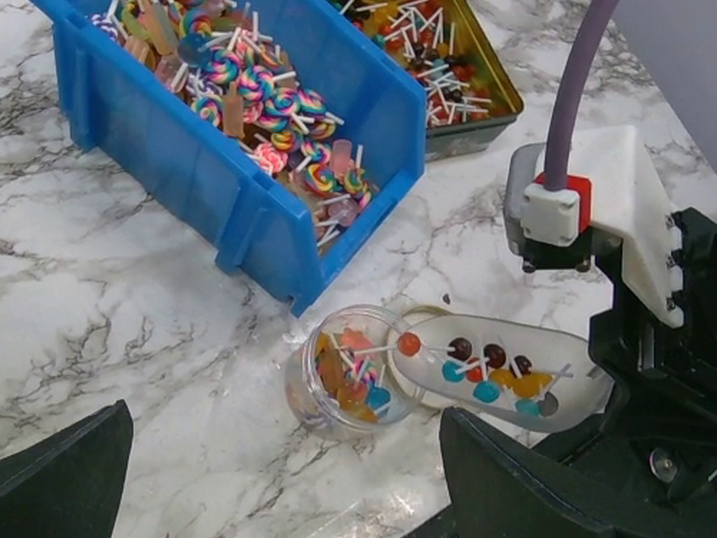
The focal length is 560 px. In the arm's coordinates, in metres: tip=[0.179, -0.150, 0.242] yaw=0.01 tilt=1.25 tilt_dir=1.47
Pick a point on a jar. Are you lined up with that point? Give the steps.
Jar: pixel (316, 409)
Where the gripper would land if lowered straight down: (182, 500)
Offset right in the image ≈ 0.080 m
Offset up in the image ≈ 0.059 m
Image right, in the arm's axes = (cos(yaw), sin(yaw)) = (cos(0.01), sin(0.01)) = (1.000, 0.010)
Image up, in the arm's axes = (-sin(yaw), cos(yaw)) = (-0.010, 1.000)
Move = offset right * image right + offset up * image up = 0.080 * (1.000, 0.010) + 0.059 * (-0.010, 1.000) = (0.079, 0.060) m
Target = tip + move = (0.179, -0.150) + (0.079, 0.060) = (0.258, -0.090) m
Length of the move = sqrt(0.079^2 + 0.060^2) = 0.099 m
Lined up (within 0.02 m)? 0.099 >= 0.02, so no
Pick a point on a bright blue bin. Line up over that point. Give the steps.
Bright blue bin: pixel (192, 168)
Where the gripper would land if lowered straight down: (182, 500)
Offset right in the image ≈ -0.017 m
Offset up in the image ≈ 0.192 m
Image right, in the arm's axes = (cos(yaw), sin(yaw)) = (cos(0.01), sin(0.01)) = (1.000, 0.010)
Image up, in the arm's axes = (-sin(yaw), cos(yaw)) = (-0.010, 1.000)
Move = offset right * image right + offset up * image up = -0.017 * (1.000, 0.010) + 0.192 * (-0.010, 1.000) = (-0.019, 0.192) m
Target = tip + move = (0.179, -0.150) + (-0.019, 0.192) = (0.160, 0.042) m
Length of the move = sqrt((-0.019)^2 + 0.192^2) = 0.193 m
Lined up before the move (within 0.02 m)? 0.193 >= 0.02, so no
